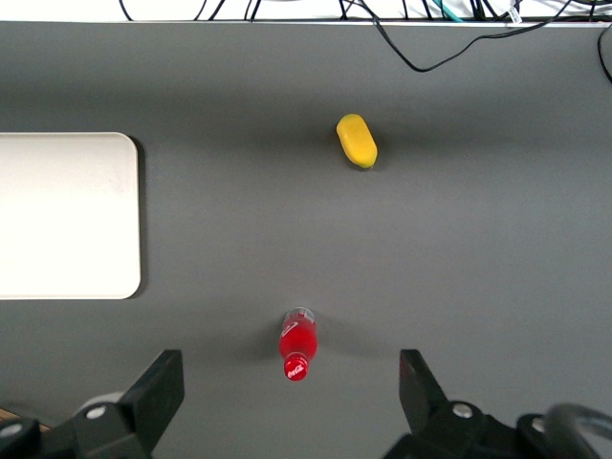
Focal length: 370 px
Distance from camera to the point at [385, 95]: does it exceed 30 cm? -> Yes
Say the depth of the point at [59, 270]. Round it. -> 60 cm.
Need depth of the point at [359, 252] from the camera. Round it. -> Approximately 60 cm.
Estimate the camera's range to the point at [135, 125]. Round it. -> Somewhere near 59 cm.
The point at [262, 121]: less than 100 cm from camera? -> Yes
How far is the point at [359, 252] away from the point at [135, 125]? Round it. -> roughly 41 cm
